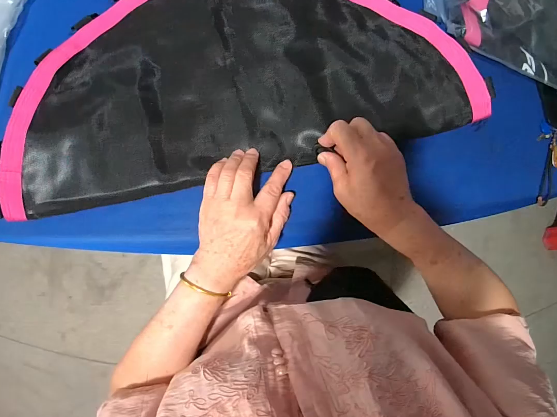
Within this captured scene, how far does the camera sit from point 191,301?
360mm

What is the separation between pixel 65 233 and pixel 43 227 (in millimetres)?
37

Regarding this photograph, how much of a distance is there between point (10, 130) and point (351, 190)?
0.443 m

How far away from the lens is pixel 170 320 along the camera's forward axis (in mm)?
356

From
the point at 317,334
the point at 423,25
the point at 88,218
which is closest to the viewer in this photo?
the point at 317,334

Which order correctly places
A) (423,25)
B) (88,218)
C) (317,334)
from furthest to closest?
1. (423,25)
2. (88,218)
3. (317,334)

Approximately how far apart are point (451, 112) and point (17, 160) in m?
0.622

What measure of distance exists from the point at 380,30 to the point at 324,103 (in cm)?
15.2

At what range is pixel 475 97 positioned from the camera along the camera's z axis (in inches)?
14.87

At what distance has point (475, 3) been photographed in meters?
0.395

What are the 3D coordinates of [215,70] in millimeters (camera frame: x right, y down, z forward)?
(-85, -190, 403)

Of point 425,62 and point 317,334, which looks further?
point 425,62

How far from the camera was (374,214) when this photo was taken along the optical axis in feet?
1.080

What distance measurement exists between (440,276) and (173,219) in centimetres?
33.5

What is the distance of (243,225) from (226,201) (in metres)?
0.034

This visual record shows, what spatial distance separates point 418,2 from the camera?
1.466ft

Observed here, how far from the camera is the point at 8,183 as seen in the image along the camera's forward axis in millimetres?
310

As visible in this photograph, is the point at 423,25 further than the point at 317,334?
Yes

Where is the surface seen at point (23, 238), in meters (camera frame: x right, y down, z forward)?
(-0.366, 0.054, 0.353)

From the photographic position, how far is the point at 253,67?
0.404 metres

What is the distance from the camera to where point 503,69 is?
17.15 inches

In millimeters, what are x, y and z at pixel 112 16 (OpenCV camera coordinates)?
(-258, -298, 380)
